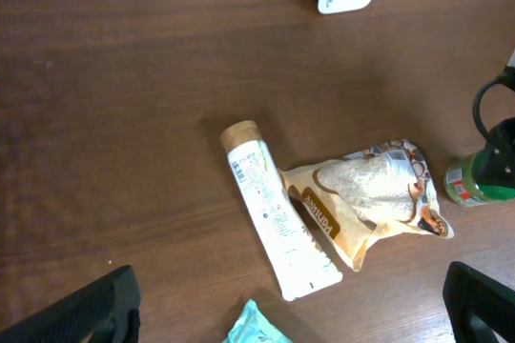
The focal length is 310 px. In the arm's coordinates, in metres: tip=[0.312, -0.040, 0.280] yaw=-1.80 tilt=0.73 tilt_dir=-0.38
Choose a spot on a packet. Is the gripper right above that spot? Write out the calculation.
Packet: at (365, 191)
Going straight down, the gripper lands at: (260, 261)
Gap right in the picture ≈ 0.126 m
Gap up in the picture ≈ 0.084 m
Picture right, in the arm's axes = (cos(yaw), sin(yaw)) = (cos(-1.80), sin(-1.80)) = (-0.227, -0.974)
Picture up, in the arm's axes = (-sin(yaw), cos(yaw)) = (0.974, -0.227)
Move = gap right · picture right + gap up · picture up = 0.126 · (-0.227, -0.974) + 0.084 · (0.974, -0.227) = (0.053, -0.142) m
Target = tip + move = (0.312, -0.040) + (0.053, -0.142) = (0.365, -0.182) m
Length of the move = √(0.053² + (-0.142)²) = 0.152 m
Lined up (within 0.02 m)? 0.152 ≥ 0.02, so no
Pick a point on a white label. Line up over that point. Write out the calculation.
White label: at (455, 175)
Going straight down, the gripper lands at: (260, 261)
Gap right in the picture ≈ 0.250 m
Gap up in the picture ≈ 0.109 m
Picture right, in the arm's axes = (cos(yaw), sin(yaw)) = (cos(-1.80), sin(-1.80)) = (-0.227, -0.974)
Picture up, in the arm's axes = (-sin(yaw), cos(yaw)) = (0.974, -0.227)
Move = gap right · picture right + gap up · picture up = 0.250 · (-0.227, -0.974) + 0.109 · (0.974, -0.227) = (0.049, -0.268) m
Target = tip + move = (0.312, -0.040) + (0.049, -0.268) = (0.361, -0.308) m
Length of the move = √(0.049² + (-0.268)²) = 0.272 m
Lined up already (within 0.02 m)? 0.272 ≥ 0.02, so no
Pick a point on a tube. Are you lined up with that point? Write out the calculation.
Tube: at (306, 271)
Going straight down, the gripper lands at: (260, 261)
Gap right in the picture ≈ 0.048 m
Gap up in the picture ≈ -0.009 m
Picture right, in the arm's axes = (cos(yaw), sin(yaw)) = (cos(-1.80), sin(-1.80)) = (-0.227, -0.974)
Picture up, in the arm's axes = (-sin(yaw), cos(yaw)) = (0.974, -0.227)
Move = gap right · picture right + gap up · picture up = 0.048 · (-0.227, -0.974) + (-0.009) · (0.974, -0.227) = (-0.020, -0.045) m
Target = tip + move = (0.312, -0.040) + (-0.020, -0.045) = (0.292, -0.085) m
Length of the move = √((-0.020)² + (-0.045)²) = 0.049 m
Lined up (within 0.02 m)? 0.049 ≥ 0.02, so no
